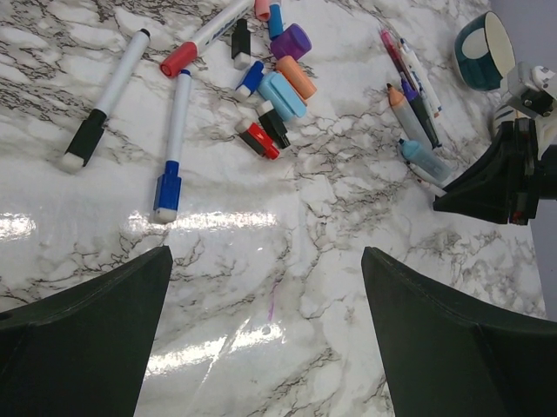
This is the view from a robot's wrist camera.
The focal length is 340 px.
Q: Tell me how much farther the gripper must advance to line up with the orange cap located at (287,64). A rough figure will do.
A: approximately 203 mm
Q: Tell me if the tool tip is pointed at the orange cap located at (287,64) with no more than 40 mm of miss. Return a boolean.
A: true
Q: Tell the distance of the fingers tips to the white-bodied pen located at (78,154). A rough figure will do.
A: approximately 125 mm
